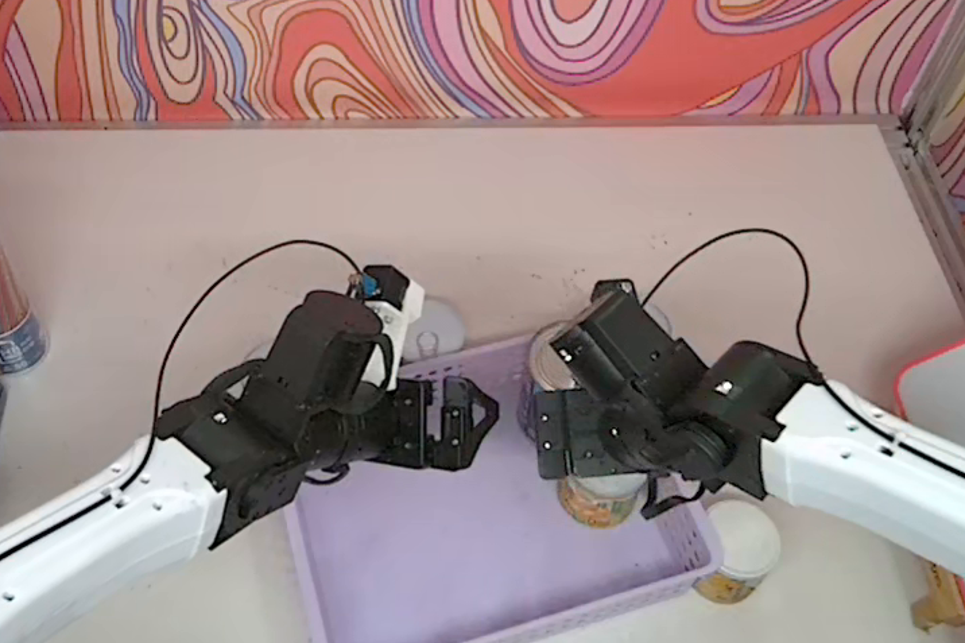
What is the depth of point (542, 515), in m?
0.909
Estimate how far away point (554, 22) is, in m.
1.160
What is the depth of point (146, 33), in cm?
116.1
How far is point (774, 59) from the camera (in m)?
1.196
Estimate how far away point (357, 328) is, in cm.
64.6
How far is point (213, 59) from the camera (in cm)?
119.2
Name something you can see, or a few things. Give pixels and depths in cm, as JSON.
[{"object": "blue lid pencil tube", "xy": [16, 340], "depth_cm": 97.1}]
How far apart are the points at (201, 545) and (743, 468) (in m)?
0.317
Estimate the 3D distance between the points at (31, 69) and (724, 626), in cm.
96.4
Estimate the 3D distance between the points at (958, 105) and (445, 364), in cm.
74.0
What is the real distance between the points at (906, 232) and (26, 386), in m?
0.989
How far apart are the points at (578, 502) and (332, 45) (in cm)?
60.3
